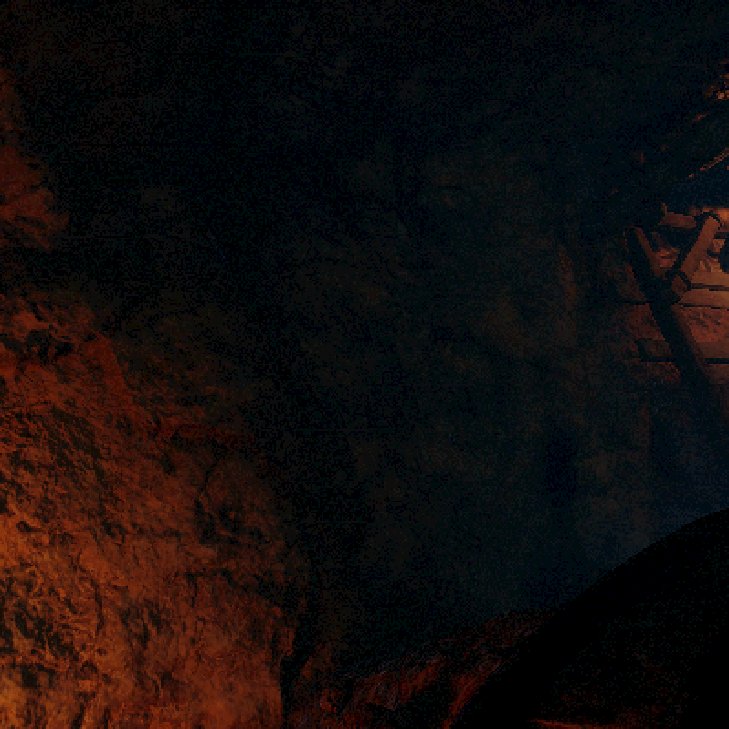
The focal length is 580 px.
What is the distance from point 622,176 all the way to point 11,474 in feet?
22.0

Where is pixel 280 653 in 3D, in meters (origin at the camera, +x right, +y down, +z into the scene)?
(-0.50, 1.67, 3.47)

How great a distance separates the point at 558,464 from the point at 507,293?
1830mm

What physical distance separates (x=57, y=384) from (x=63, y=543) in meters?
1.04

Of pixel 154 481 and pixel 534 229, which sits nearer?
pixel 154 481

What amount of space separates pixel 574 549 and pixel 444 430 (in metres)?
1.79

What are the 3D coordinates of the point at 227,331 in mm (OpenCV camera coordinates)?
(-1098, -270, 4577)

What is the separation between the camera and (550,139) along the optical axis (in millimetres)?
6496

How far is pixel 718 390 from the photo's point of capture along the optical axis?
609 centimetres

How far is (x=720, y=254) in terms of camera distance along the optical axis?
779 centimetres

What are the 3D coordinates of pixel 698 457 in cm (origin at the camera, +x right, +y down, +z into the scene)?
(367, 101, 680)

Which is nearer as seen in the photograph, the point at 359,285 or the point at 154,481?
the point at 154,481

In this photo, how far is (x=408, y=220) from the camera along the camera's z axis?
5.97m

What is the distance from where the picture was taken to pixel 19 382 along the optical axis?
3765mm

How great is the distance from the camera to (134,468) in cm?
386

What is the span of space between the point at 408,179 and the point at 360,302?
5.65 ft

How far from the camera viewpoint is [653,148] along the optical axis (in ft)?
22.5

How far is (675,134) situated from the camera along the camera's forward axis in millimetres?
6644

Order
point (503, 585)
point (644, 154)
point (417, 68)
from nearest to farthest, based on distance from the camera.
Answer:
1. point (503, 585)
2. point (417, 68)
3. point (644, 154)

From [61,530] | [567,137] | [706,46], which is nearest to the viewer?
[61,530]

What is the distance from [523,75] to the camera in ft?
18.4

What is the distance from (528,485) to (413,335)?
175 cm

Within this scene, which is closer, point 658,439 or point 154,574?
point 154,574
